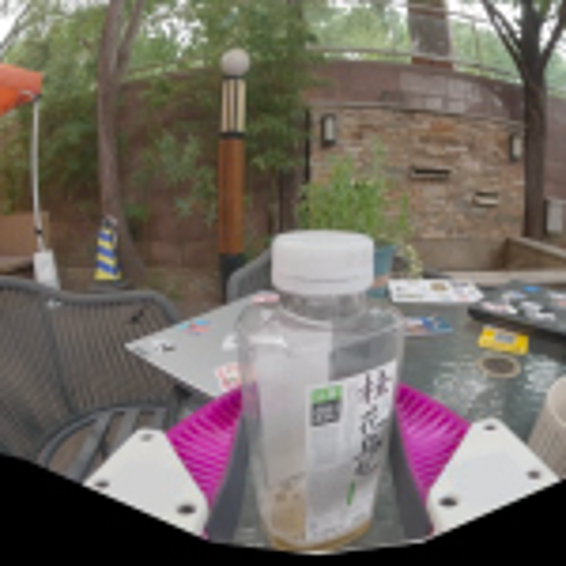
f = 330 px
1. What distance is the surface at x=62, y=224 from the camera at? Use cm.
Close to 318.7 cm.
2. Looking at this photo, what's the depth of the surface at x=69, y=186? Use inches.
About 119.8 in from the camera.
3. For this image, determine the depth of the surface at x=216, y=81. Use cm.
Depth: 249.6 cm.
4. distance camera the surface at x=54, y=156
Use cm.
The camera is 264.8 cm from the surface at x=54, y=156.
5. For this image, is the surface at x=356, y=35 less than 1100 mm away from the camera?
no
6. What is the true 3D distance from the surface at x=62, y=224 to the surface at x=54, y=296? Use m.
3.322 m
